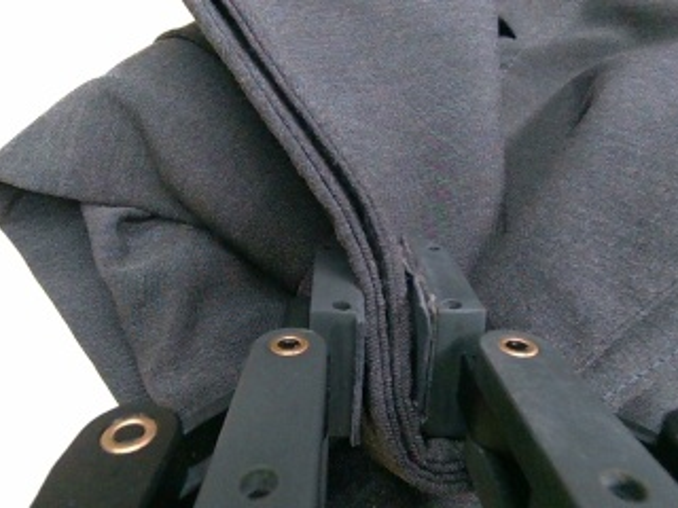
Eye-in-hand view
Guess how far the point at (244, 282) is from the lens.
(A) 10.8cm
(B) 3.6cm
(C) 6.2cm
(D) 2.1cm
A

Can you tell if the point at (232, 94) is more than 20cm away from the camera?
(A) No
(B) Yes
A

Can you tell me which is farther away, the point at (77, 144) or the point at (337, 307)?
(A) the point at (77, 144)
(B) the point at (337, 307)
A

Find the real distance, not the image one, between the point at (232, 94) and the point at (337, 307).
(A) 12.2cm
(B) 5.8cm
B

What distance separates the point at (265, 180) from the camera?
(A) 5.2cm
(B) 10.2cm
(C) 20.1cm
(D) 39.6cm
B

how far is it the point at (219, 109) to the point at (77, 144)
(A) 3.2cm
(B) 33.5cm
(C) 7.0cm
(D) 15.3cm
A

Need depth of the point at (166, 324) from the camera.
(A) 9.7cm
(B) 18.2cm
A

